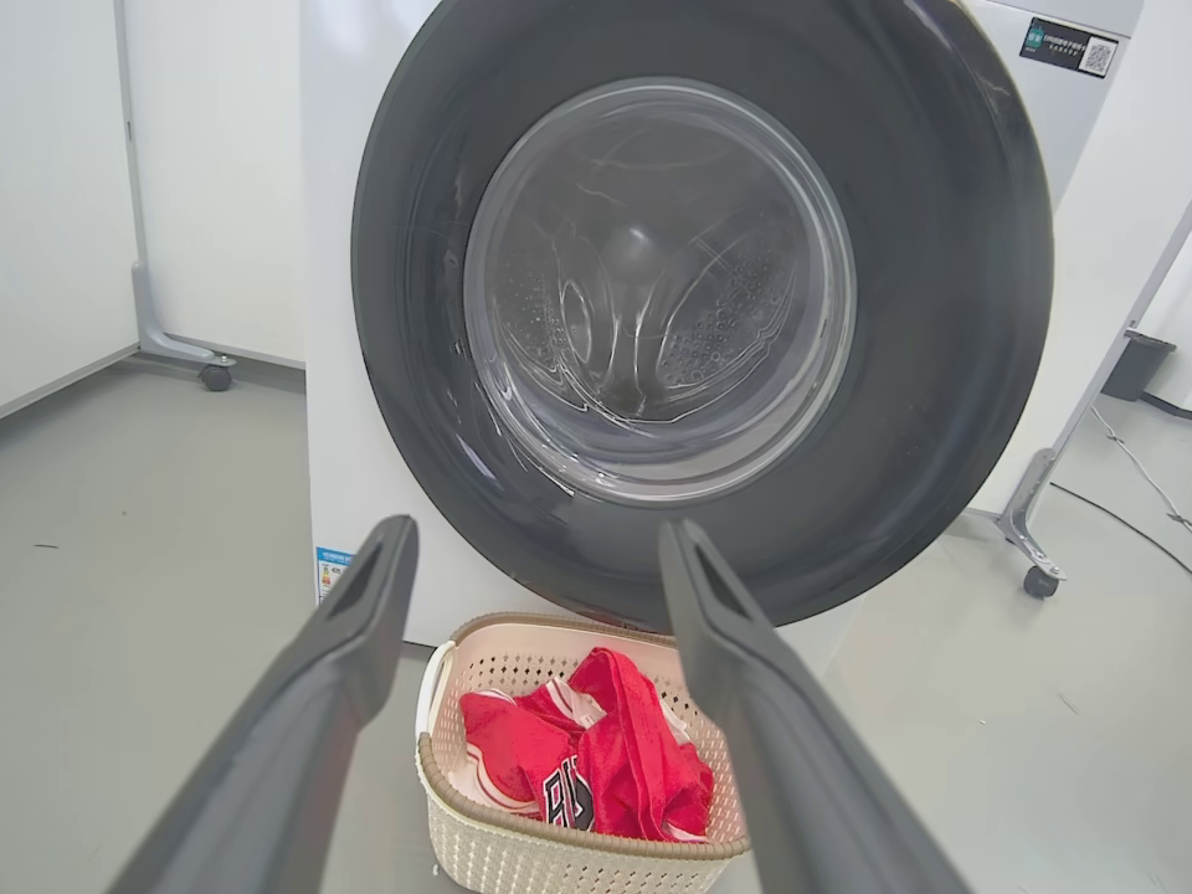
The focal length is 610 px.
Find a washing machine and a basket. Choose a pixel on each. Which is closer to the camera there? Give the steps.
Washing machine: at (678, 209), depth ≈ 51.6 cm
Basket: at (518, 854), depth ≈ 43.0 cm
Depths: 43.0 < 51.6
Closer: basket
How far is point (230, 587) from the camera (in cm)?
72.4
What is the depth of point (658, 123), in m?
0.478
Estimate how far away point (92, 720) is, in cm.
54.0
